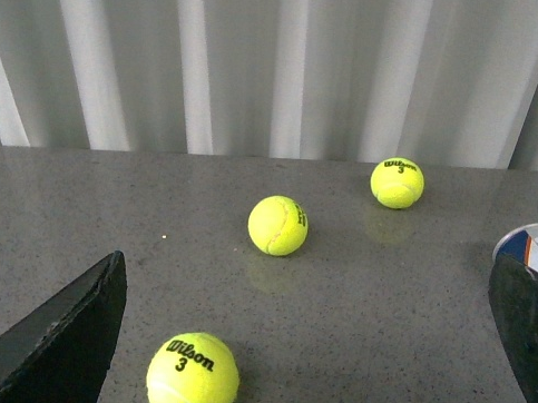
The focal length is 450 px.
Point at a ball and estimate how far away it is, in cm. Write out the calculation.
Location: (193, 374)
Opposite edges: (146, 381), (238, 381)
Apparent size = 238 - 146 = 92 px
Real size ≈ 6.6 cm
Depth = focal length * real size / apparent size = 450 * 6.6 / 92 = 32.3 cm
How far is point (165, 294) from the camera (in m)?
0.45
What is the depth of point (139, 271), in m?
0.47
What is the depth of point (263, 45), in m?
0.63
